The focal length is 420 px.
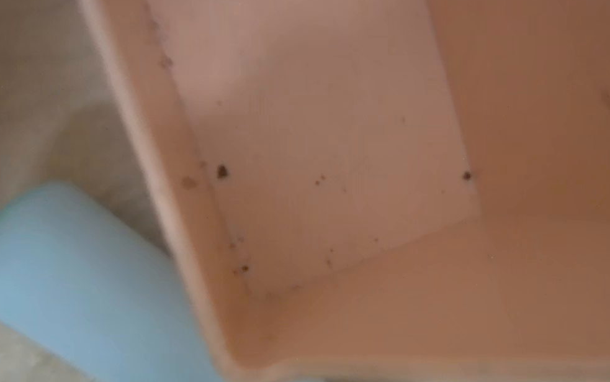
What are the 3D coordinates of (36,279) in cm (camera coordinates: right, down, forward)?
(-4.4, 1.4, 7.5)

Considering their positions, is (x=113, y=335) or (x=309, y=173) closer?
(x=113, y=335)

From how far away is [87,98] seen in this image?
0.335ft

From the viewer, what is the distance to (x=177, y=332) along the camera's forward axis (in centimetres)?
7.9

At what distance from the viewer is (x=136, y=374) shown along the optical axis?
0.078 meters

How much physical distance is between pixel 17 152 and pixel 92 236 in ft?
0.113

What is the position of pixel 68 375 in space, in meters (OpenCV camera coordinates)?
(-0.053, 0.040, 0.100)

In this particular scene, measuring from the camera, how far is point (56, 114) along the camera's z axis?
0.102 meters

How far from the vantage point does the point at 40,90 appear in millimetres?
101

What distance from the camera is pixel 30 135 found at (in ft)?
0.331

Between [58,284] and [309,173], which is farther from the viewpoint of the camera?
[309,173]

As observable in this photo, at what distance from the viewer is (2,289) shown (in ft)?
0.247

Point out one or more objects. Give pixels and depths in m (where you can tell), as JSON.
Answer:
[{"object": "loose blue shovel", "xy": [158, 340], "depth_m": 0.078}, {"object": "pink organiser", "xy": [546, 328]}]

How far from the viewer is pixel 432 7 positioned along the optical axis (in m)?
0.099

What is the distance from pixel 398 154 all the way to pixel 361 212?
16mm

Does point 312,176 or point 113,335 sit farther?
point 312,176

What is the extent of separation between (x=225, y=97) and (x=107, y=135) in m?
0.028

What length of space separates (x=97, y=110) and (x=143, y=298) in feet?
0.145
